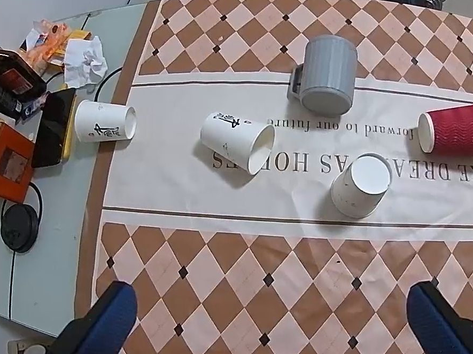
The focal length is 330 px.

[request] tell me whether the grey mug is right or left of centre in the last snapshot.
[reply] Right.
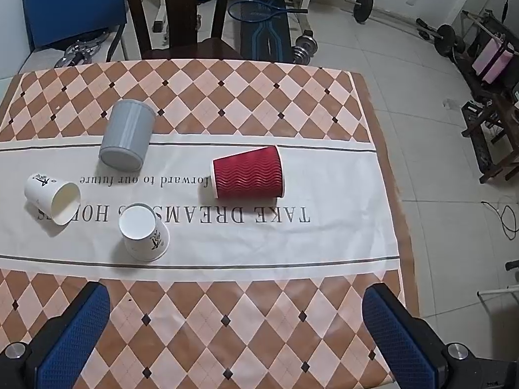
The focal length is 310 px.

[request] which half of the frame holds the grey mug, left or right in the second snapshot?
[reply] Left.
